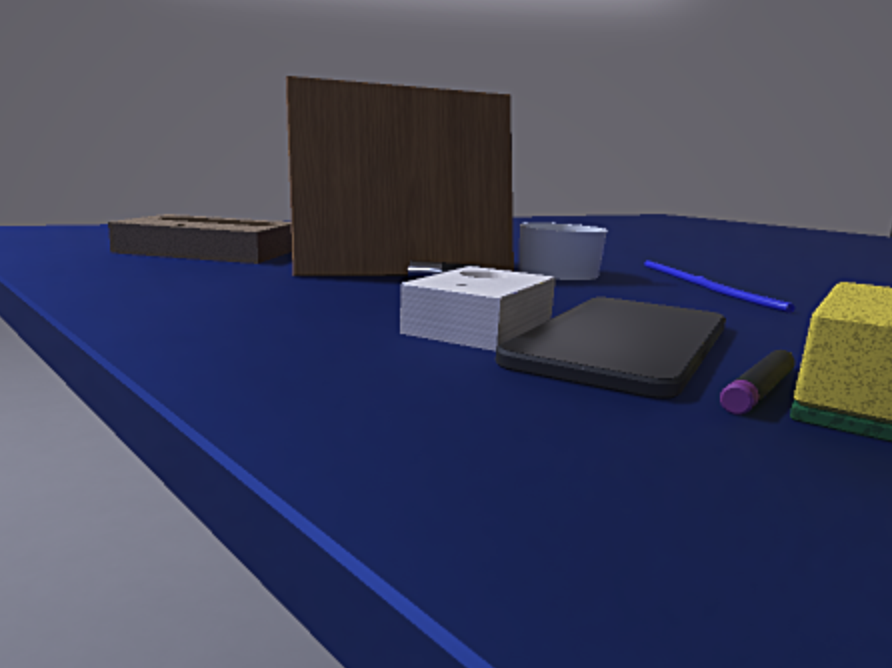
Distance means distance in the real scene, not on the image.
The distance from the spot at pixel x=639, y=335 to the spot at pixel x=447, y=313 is 0.091 m.
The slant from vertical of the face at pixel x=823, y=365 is 0°.
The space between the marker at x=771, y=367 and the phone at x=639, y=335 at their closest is 0.015 m.
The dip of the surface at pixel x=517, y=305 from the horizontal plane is 89°.
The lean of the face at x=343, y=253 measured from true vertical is 14°.
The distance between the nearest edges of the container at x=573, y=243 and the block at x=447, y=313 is 0.145 m.
